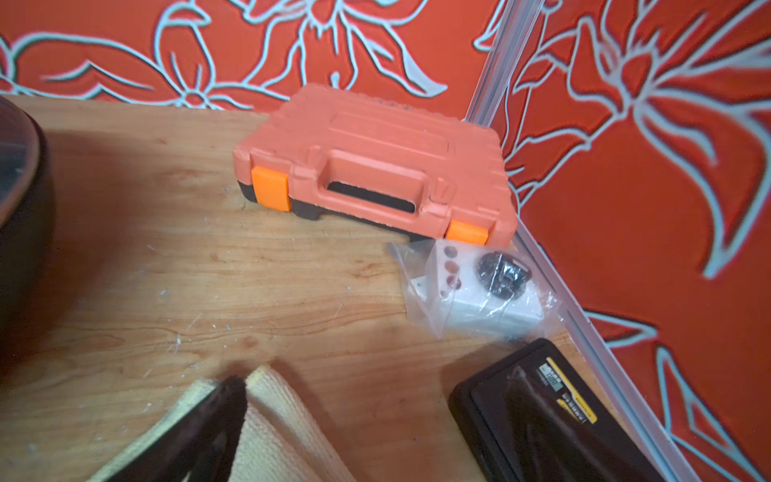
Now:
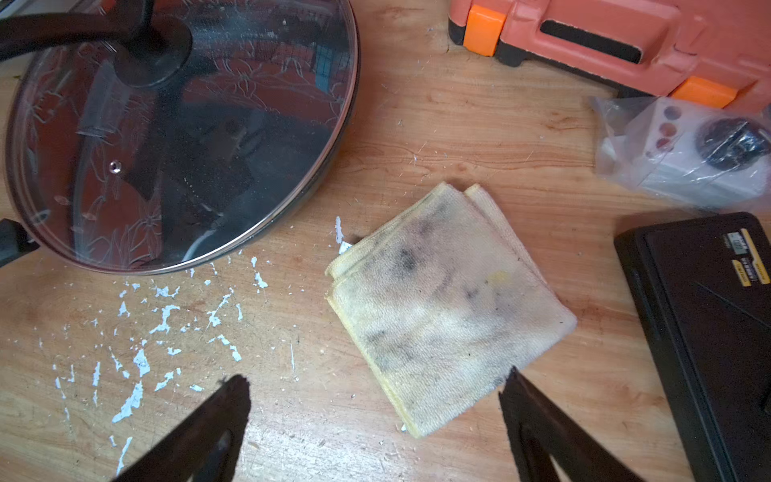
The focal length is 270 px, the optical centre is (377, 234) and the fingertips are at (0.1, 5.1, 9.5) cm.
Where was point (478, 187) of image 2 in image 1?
[264, 371]
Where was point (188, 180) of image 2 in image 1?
out of view
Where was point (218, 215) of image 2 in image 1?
out of view
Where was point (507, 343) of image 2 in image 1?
out of view
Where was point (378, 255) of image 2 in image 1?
out of view
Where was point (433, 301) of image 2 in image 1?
out of view
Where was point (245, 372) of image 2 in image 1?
out of view
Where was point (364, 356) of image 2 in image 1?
out of view
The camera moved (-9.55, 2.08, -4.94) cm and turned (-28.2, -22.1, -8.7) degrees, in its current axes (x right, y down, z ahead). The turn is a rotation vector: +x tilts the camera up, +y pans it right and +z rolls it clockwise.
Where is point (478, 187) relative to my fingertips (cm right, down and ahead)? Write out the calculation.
Same point in image 1: (264, 371)
Lens distortion: small
Corrected for the turn = (264, 371) rotated by (28.2, 22.1, 8.7) degrees = (374, 215)
Shift in x = 374 - 478 = -104 px
Pixels from centre = 374 - 377 = -3 px
Depth = (focal length * move right - pixels from centre * move ahead) / shift = (270 * (-9.55) - (-3) * (-4.94)) / (-104) = (-2578.5 - 14.82) / (-104) = -2593.32 / (-104) = 24.9 cm
Right of the camera ~ 9.3 cm
Down from the camera ~ -4.1 cm
Offset = (right, down, depth) - fingertips = (9.3, -4.1, 24.9) - (0.1, 5.1, 9.5) = (9.2, -9.2, 15.4) cm
Is that point where the fingertips would close? no
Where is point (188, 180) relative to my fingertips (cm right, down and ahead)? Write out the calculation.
Same point in image 1: out of view, so can't triangulate
Depth ~ 20.7 cm
Right of the camera ~ -14.4 cm
Down from the camera ~ -3.8 cm
Offset = (right, down, depth) - fingertips = (-14.4, -3.8, 20.7) - (0.1, 5.1, 9.5) = (-14.5, -8.9, 11.2) cm
Is that point where the fingertips would close? no
